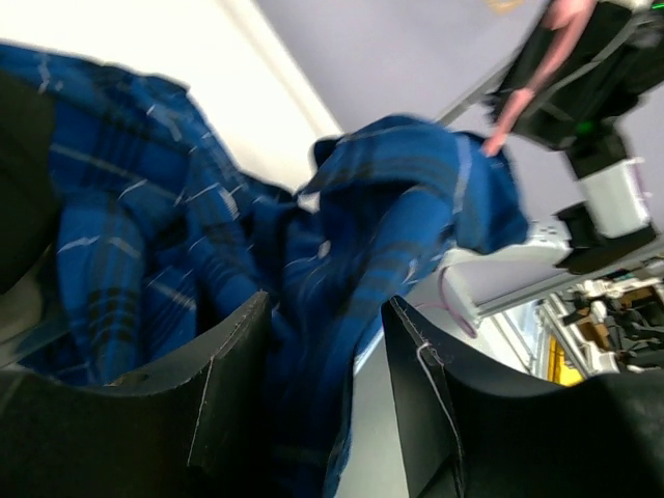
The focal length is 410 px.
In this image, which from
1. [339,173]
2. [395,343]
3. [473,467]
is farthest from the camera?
[339,173]

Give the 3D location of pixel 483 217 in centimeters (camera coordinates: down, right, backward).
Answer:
(-1.7, 7.3, -19.7)

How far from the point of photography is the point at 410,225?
162 mm

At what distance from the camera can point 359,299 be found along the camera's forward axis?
0.15 m

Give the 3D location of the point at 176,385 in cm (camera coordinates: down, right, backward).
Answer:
(2.2, -2.6, -6.7)

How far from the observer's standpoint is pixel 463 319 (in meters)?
0.87

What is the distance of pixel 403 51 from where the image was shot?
815mm

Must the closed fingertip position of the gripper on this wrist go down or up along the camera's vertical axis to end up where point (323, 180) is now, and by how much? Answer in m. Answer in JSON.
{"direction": "up", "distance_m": 0.055}

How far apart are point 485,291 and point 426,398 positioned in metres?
0.90

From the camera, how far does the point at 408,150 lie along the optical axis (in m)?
0.18

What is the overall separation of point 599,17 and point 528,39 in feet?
0.15

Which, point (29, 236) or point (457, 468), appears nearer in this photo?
point (457, 468)

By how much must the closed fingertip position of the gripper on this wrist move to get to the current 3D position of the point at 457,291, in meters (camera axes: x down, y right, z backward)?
(0.067, 0.279, -0.759)

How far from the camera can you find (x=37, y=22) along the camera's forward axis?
45.5 centimetres

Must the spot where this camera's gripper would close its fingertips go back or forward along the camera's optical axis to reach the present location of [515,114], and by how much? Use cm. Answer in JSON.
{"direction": "forward", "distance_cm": 11.0}

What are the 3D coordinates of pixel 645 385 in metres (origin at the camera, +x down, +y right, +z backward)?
(0.011, 0.026, -0.034)

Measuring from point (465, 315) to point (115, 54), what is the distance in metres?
0.78

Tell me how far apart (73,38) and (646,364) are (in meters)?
1.64

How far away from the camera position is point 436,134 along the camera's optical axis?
0.18 meters

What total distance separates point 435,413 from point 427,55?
84.8 centimetres

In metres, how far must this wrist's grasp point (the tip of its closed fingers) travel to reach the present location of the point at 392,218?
0.05

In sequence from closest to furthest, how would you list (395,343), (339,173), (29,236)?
(395,343), (339,173), (29,236)

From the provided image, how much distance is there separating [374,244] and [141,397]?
121 millimetres

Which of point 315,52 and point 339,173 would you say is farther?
point 315,52

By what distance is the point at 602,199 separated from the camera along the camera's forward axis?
1.509ft

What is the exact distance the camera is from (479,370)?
0.08 meters

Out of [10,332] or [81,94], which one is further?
[81,94]
